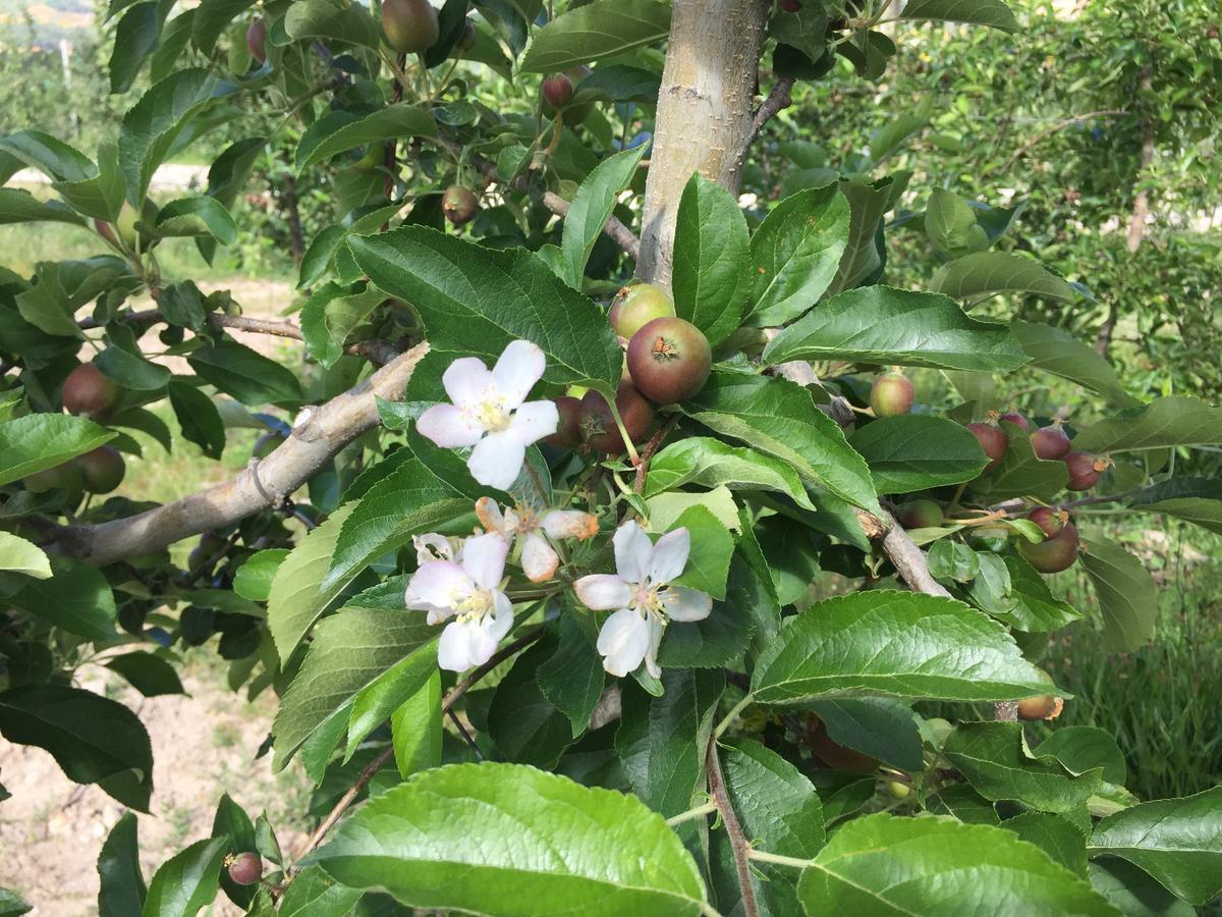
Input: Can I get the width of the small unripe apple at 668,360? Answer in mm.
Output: ~25 mm
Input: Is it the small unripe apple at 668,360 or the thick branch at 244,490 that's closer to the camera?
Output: the small unripe apple
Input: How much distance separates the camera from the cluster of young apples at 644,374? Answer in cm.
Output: ~41.9 cm
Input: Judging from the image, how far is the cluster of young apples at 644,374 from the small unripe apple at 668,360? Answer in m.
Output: ~0.010 m
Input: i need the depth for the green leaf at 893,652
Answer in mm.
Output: ~381 mm
